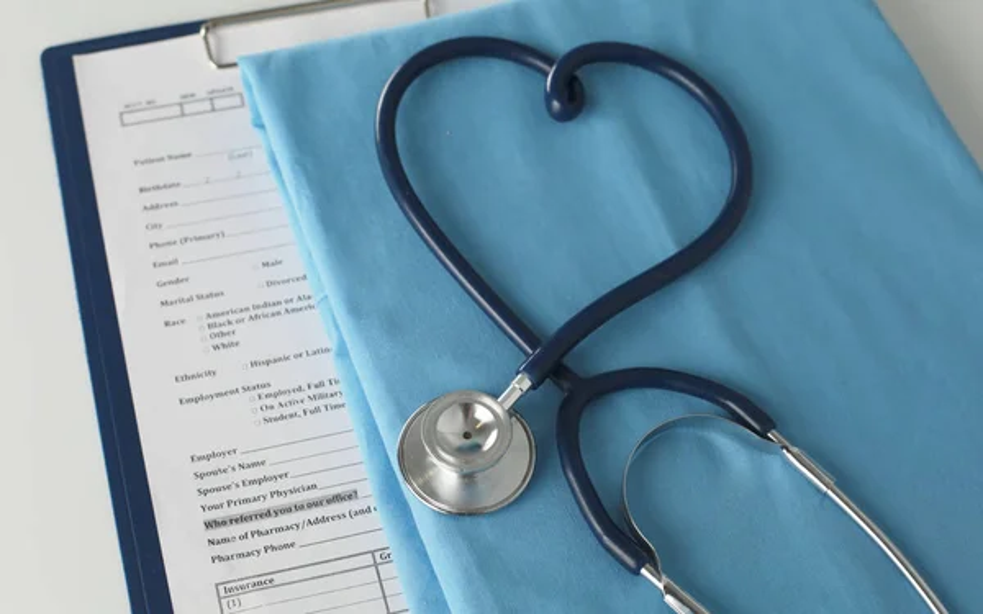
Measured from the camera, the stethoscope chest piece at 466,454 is 638 mm away.
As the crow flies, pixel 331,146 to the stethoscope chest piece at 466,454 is 143 mm.
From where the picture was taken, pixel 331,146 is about 715 mm away.
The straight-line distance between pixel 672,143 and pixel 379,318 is 138 mm.
